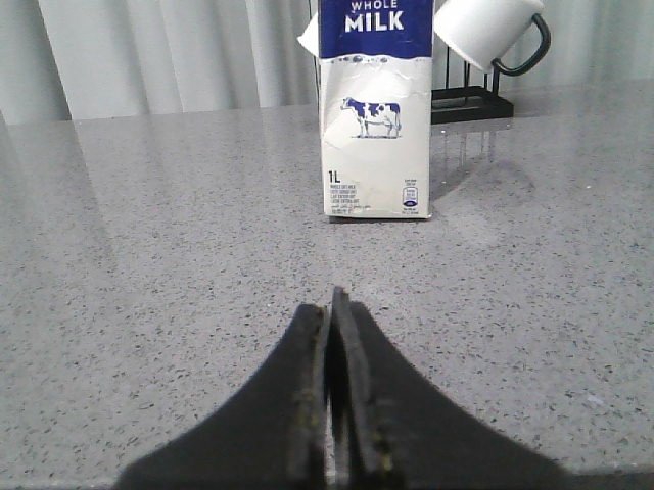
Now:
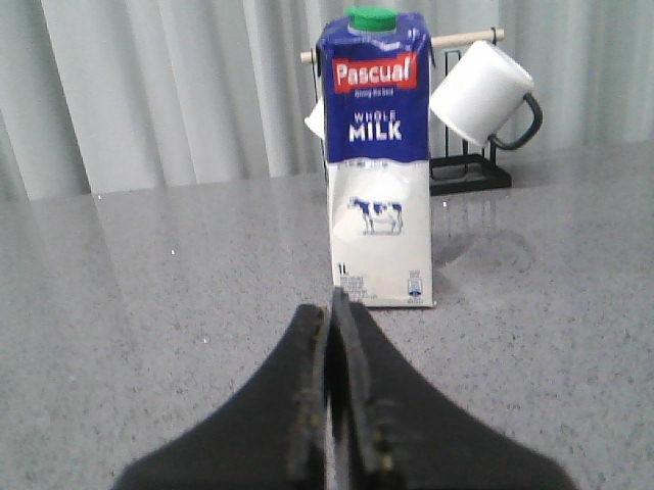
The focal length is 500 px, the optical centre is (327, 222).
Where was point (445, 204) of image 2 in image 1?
[443, 131]
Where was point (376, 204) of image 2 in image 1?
[372, 104]
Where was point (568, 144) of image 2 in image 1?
[573, 81]
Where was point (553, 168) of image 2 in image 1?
[557, 101]
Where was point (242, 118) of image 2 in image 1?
[231, 43]
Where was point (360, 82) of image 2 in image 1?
out of view
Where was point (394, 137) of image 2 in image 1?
[395, 27]
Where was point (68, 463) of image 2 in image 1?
[32, 356]
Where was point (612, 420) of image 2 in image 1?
[619, 318]
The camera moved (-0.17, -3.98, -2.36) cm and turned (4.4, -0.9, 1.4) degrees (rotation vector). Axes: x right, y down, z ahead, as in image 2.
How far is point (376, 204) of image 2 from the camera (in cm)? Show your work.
Same point in image 1: (372, 104)
Lens distortion: small
With the camera's turn undone = (372, 104) rotated by (-4.4, 0.9, -1.4) degrees = (377, 143)
Parallax in y = 143 − 204 = -61 px
Pixels from centre = 143 − 222 = -79 px
Depth = (focal length × move down − pixels from centre × move ahead) ÷ parallax = (500 × (-3.98) − (-79) × (-2.36)) ÷ (-61) = (-1990 − 186.44) ÷ (-61) = -2176.44 ÷ (-61) = 35.7 cm
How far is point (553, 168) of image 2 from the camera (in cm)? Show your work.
Same point in image 1: (557, 101)
Lens distortion: small
With the camera's turn undone = (557, 101) rotated by (-4.4, 0.9, -1.4) degrees = (560, 135)
Parallax in y = 135 − 168 = -33 px
Pixels from centre = 135 − 222 = -87 px
Depth = (focal length × move down − pixels from centre × move ahead) ÷ parallax = (500 × (-3.98) − (-87) × (-2.36)) ÷ (-33) = (-1990 − 205.32) ÷ (-33) = -2195.32 ÷ (-33) = 66.5 cm
